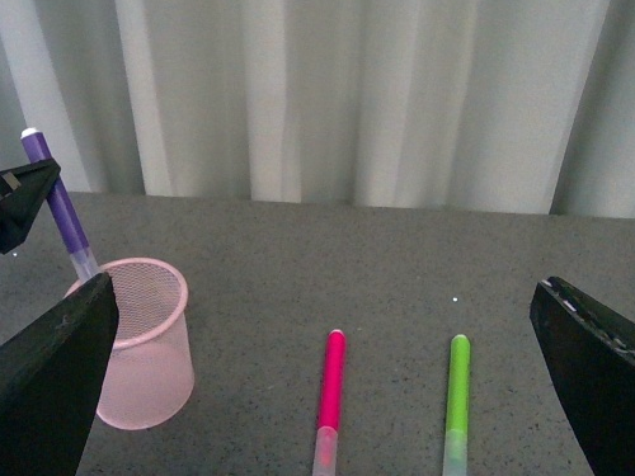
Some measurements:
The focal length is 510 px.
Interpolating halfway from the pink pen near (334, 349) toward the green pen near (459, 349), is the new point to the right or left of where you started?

right

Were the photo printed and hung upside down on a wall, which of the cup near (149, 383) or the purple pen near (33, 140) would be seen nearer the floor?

the purple pen

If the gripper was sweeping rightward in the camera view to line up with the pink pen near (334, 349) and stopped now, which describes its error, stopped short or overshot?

stopped short

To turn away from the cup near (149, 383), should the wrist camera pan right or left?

right

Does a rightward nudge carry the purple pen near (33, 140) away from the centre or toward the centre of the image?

toward the centre

